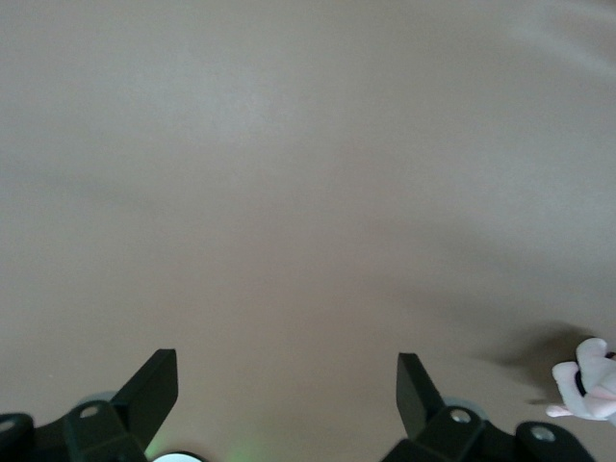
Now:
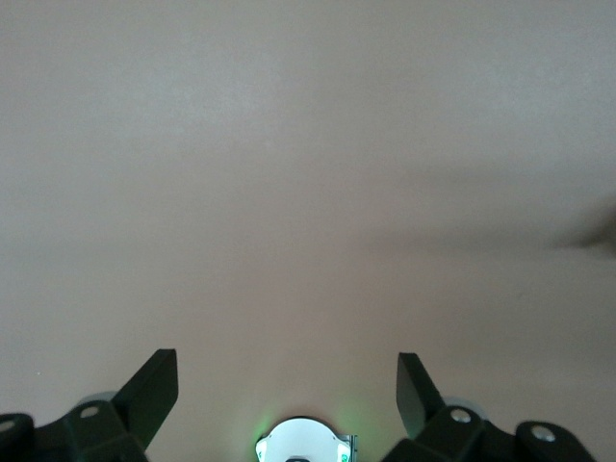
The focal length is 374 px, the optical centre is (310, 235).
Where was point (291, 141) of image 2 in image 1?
[255, 182]
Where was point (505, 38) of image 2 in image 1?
[478, 151]
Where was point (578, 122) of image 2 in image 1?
[525, 247]
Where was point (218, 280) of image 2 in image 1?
[146, 292]
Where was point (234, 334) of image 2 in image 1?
[146, 349]
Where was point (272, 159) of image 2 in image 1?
[233, 192]
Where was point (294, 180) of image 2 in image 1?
[247, 219]
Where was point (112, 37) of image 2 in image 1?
[114, 31]
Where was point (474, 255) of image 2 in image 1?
[398, 342]
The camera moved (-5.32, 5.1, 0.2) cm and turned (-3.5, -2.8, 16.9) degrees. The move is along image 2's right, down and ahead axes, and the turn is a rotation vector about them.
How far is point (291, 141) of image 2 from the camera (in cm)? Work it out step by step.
Same point in image 1: (255, 182)
Lens distortion: small
With the camera's turn undone = (255, 182) rotated by (3.5, 2.8, -16.9) degrees = (257, 175)
Shift in x = 257 − 291 = -34 px
Pixels from centre = 257 − 310 = -53 px
Depth = (focal length × move right − pixels from centre × move ahead) ÷ shift = (374 × (-5.32) − (-53) × 0.2) ÷ (-34) = (-1989.68 − (-10.6)) ÷ (-34) = -1979.08 ÷ (-34) = 58.2 cm
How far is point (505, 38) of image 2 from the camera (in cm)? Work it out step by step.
Same point in image 1: (478, 151)
Lens distortion: small
With the camera's turn undone = (478, 151) rotated by (3.5, 2.8, -16.9) degrees = (467, 75)
Shift in x = 467 − 505 = -38 px
Pixels from centre = 467 − 310 = 157 px
Depth = (focal length × move right − pixels from centre × move ahead) ÷ shift = (374 × (-5.32) − 157 × 0.2) ÷ (-38) = (-1989.68 − 31.4) ÷ (-38) = -2021.08 ÷ (-38) = 53.2 cm
